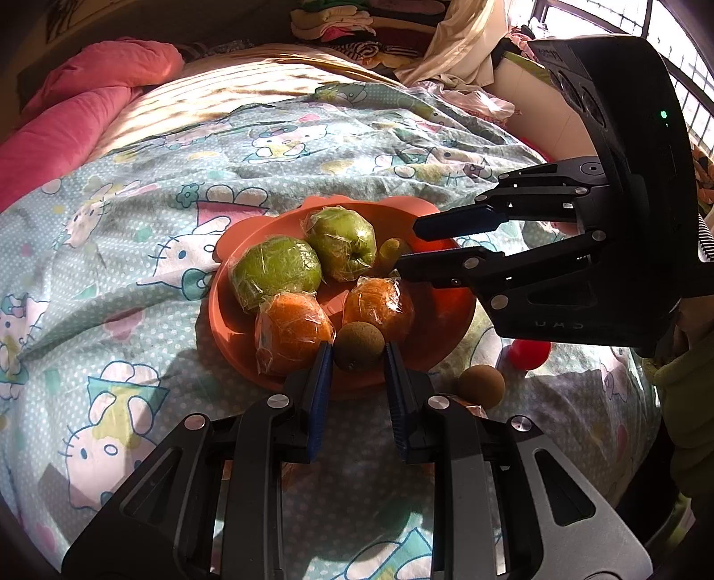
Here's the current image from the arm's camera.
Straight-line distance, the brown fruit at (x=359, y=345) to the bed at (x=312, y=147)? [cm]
24 cm.
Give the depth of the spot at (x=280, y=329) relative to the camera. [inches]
5 in.
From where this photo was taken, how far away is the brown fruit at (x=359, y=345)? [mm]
114 mm.
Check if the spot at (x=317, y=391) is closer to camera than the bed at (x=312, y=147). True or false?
True.
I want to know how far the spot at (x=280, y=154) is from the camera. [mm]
262 mm.
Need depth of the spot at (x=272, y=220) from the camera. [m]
0.18 m.
